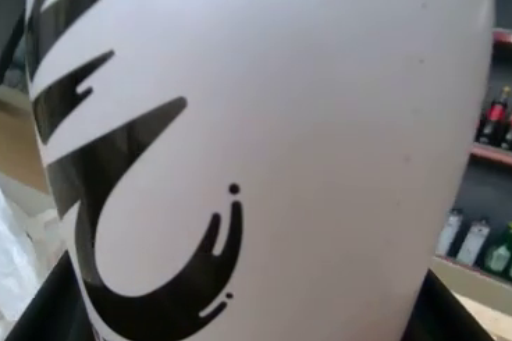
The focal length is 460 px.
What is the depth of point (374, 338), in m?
0.07
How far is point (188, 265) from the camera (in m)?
0.06
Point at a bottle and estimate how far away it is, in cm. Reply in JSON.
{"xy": [272, 195], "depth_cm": 5.8}
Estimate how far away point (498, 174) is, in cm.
180.1
